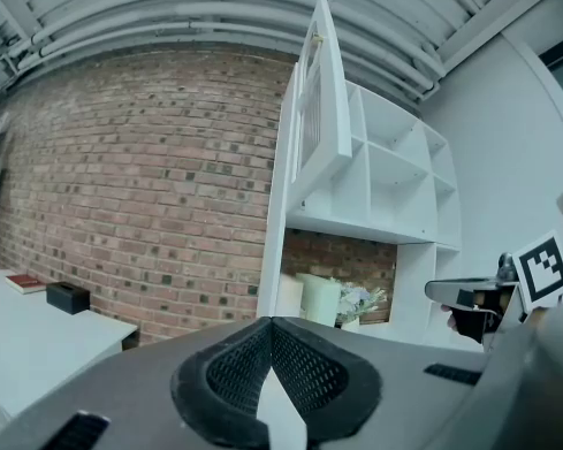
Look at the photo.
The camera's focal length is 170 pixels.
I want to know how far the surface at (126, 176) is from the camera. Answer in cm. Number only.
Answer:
63.6
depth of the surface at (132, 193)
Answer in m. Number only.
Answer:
0.638
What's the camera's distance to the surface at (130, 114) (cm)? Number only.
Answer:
66.7
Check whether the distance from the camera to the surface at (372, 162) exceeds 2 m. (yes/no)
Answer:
no
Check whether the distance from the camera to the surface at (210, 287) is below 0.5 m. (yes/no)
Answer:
no
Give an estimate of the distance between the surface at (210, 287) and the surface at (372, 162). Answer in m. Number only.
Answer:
0.886
